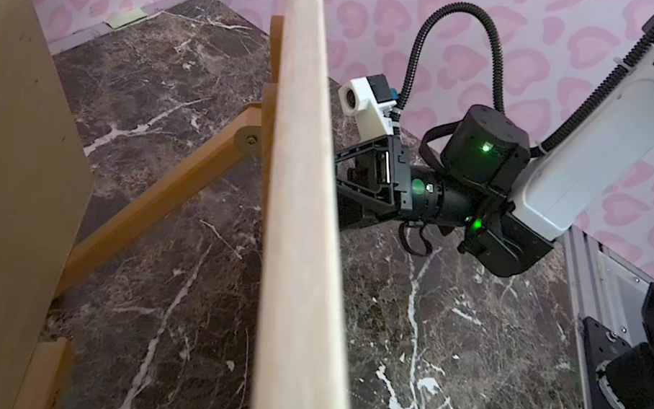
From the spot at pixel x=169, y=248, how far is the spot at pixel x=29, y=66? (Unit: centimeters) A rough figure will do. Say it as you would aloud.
Twenty-two centimetres.
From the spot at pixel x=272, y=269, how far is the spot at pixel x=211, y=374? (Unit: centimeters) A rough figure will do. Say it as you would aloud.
Thirty-four centimetres.
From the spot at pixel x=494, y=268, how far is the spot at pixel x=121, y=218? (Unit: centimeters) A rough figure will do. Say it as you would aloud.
Thirty-eight centimetres.
